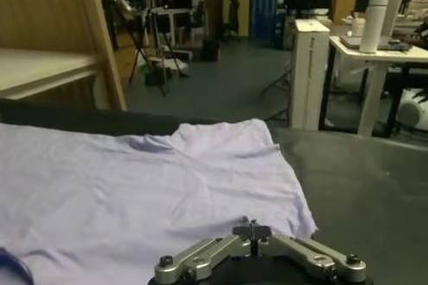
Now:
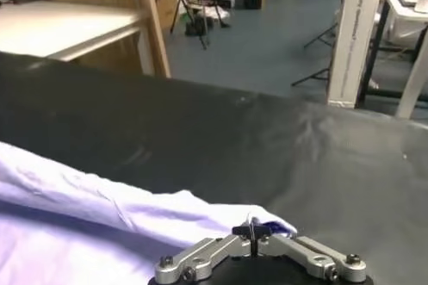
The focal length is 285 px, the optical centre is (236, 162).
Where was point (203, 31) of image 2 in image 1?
[162, 81]
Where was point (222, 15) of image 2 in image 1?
[181, 66]
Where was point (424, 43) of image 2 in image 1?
[372, 80]
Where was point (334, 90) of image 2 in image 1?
[296, 124]
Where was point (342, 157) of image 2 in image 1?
[322, 178]
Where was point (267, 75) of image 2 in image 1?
[228, 119]
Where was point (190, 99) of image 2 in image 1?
[150, 130]
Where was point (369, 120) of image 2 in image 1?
[341, 141]
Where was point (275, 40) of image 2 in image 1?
[233, 88]
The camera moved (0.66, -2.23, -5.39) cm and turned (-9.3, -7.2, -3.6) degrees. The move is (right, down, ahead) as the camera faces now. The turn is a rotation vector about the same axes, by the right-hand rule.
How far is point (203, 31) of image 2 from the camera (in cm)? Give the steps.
Same point in image 1: (162, 81)
Lens distortion: small
Without the rotation = (162, 81) rotated by (9.3, 7.2, 3.6) degrees = (203, 27)
Disparity in y = 27 - 31 = -4 px, too small to triangulate
Depth ≈ 357.5 cm
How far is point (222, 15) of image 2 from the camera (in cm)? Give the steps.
Same point in image 1: (181, 66)
Lens distortion: small
Without the rotation = (181, 66) rotated by (9.3, 7.2, 3.6) degrees = (223, 11)
Disparity in y = 11 - 15 = -4 px, too small to triangulate
Depth ≈ 403.2 cm
